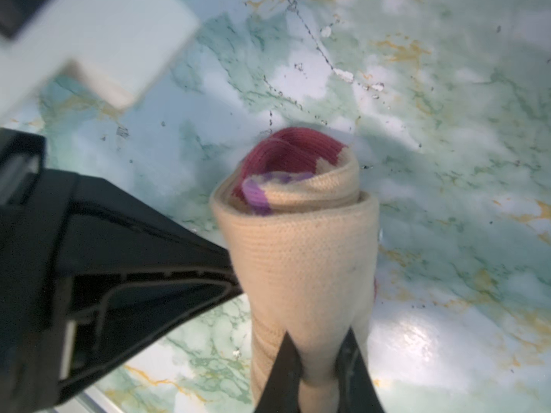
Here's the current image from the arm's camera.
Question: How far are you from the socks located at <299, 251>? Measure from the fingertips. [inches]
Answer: 1.6 inches.

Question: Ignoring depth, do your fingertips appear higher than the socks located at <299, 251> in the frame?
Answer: No.

